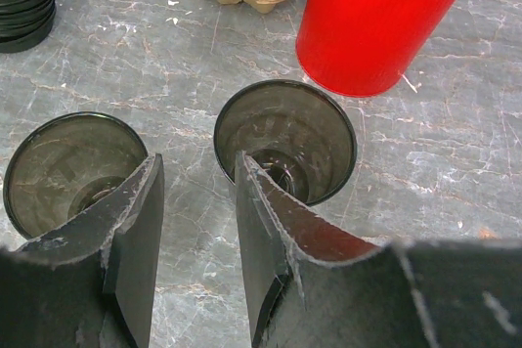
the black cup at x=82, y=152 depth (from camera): 29.9 cm
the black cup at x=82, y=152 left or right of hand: left
